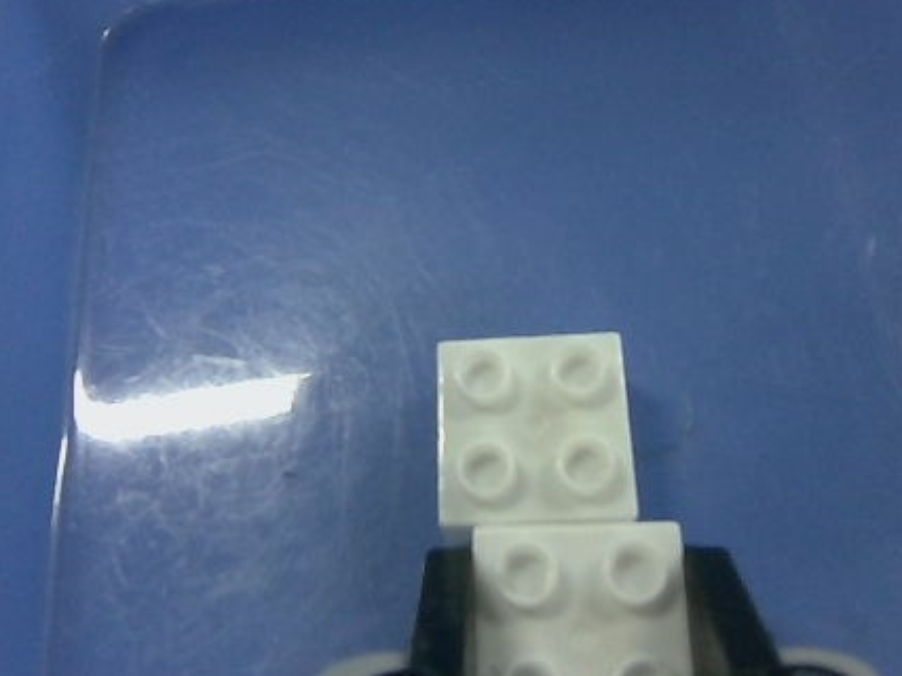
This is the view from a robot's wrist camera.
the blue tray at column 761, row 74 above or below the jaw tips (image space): above
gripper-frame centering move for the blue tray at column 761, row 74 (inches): 1.8 to the right; 3.7 up
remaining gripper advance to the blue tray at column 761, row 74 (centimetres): 6.6
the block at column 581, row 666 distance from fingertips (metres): 0.021
